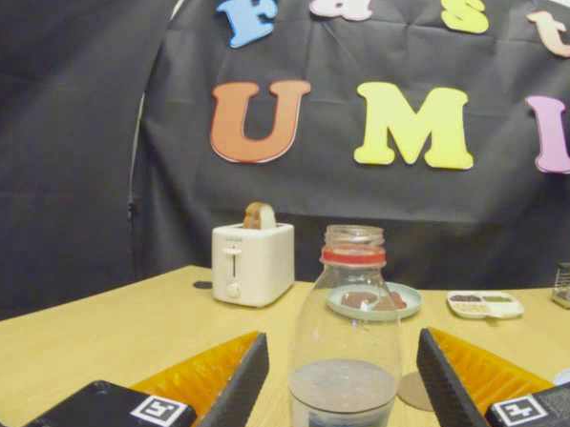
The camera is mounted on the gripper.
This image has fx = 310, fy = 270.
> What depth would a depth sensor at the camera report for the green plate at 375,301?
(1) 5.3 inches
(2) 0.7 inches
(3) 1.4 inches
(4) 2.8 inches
1
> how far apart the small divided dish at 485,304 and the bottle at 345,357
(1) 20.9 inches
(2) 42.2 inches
1
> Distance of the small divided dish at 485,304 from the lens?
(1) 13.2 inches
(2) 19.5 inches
2
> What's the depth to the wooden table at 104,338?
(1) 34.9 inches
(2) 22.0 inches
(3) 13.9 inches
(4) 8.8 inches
3
